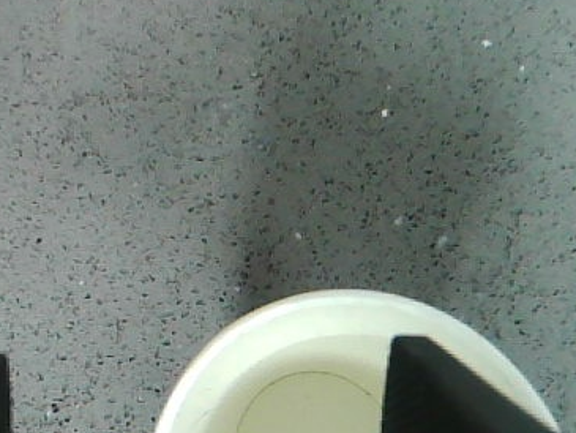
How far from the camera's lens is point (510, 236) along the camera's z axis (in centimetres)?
31.1

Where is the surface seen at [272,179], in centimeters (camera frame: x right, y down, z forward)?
(-0.6, -1.5, 31.3)

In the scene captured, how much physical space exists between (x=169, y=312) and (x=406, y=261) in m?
0.092

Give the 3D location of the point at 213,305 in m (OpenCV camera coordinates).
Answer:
(-0.028, 0.034, 0.300)

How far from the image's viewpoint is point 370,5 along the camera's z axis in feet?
1.084

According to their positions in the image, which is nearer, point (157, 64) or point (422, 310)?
point (422, 310)

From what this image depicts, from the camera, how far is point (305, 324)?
19.8cm

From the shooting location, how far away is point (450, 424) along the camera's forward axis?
0.321 ft

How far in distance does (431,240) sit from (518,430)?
217 mm

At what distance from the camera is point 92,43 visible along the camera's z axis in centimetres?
32.2

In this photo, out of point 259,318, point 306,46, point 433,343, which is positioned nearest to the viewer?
point 433,343

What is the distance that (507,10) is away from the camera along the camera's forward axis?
0.331 meters

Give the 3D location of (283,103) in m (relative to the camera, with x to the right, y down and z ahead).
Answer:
(-0.002, -0.046, 0.320)

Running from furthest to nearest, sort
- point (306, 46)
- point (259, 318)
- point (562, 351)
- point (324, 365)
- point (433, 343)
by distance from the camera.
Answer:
point (306, 46), point (562, 351), point (324, 365), point (259, 318), point (433, 343)

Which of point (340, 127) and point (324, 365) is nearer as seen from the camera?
point (324, 365)

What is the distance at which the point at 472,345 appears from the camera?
0.181 metres

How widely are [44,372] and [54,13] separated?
0.491 feet

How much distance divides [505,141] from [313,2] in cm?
9.6

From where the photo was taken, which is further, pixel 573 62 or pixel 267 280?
pixel 573 62

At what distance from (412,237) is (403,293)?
2.2 centimetres

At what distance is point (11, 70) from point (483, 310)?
211 mm

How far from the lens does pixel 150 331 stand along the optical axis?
29.7 cm

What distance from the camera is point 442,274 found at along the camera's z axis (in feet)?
1.006
